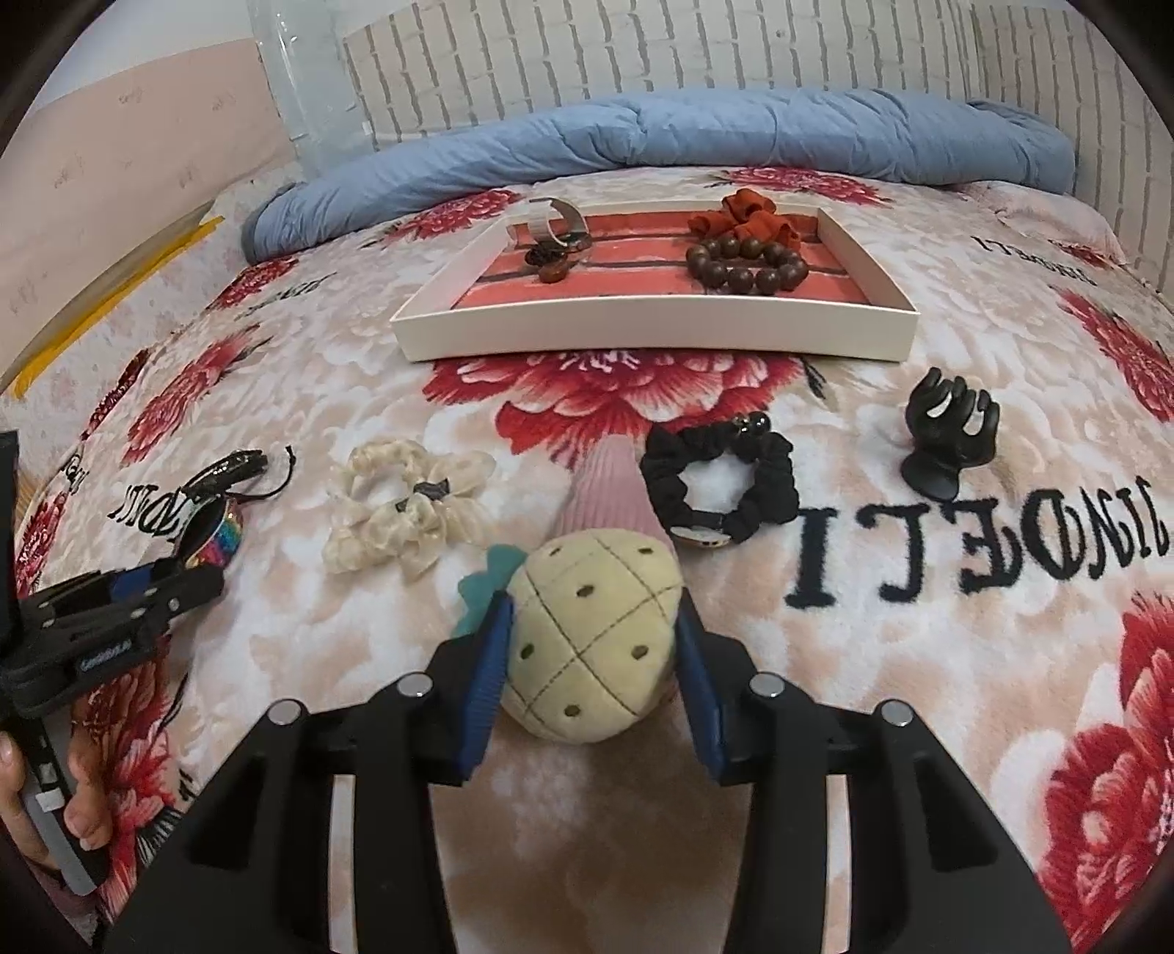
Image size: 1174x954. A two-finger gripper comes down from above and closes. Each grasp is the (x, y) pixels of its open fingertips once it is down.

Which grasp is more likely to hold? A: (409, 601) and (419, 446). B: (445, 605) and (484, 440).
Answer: A

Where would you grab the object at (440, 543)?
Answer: [[394, 600], [426, 445]]

